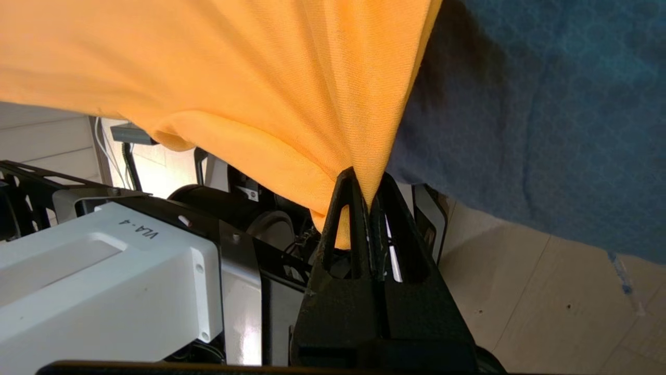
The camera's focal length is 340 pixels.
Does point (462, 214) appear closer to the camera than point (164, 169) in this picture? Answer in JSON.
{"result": true}
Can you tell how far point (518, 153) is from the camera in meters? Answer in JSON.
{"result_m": 0.158}
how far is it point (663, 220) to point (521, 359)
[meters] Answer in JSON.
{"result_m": 0.816}
